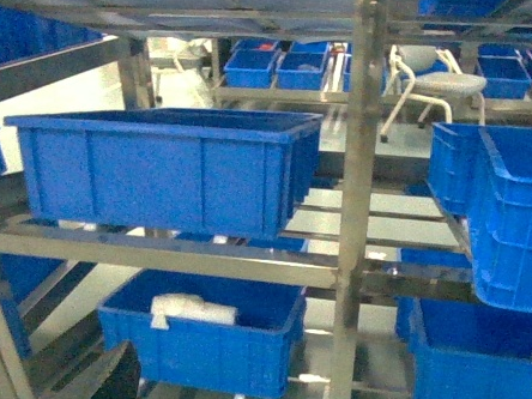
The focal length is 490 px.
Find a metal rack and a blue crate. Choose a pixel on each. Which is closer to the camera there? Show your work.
Metal rack: at (350, 279), depth ≈ 73.6 cm
Blue crate: at (243, 358), depth ≈ 100.8 cm
Comparison: 73.6 < 100.8
Closer to the camera: metal rack
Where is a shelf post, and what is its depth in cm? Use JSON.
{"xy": [370, 17], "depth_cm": 57.9}
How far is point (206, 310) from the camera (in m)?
1.009
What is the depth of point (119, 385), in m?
0.088
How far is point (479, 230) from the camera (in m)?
0.678
